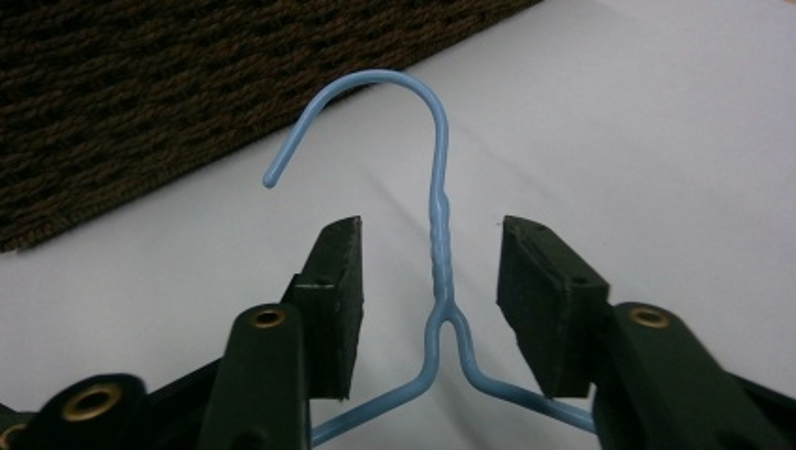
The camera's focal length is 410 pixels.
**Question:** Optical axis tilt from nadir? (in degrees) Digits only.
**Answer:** 37

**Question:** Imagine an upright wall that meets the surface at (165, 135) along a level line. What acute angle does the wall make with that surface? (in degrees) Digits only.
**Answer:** 5

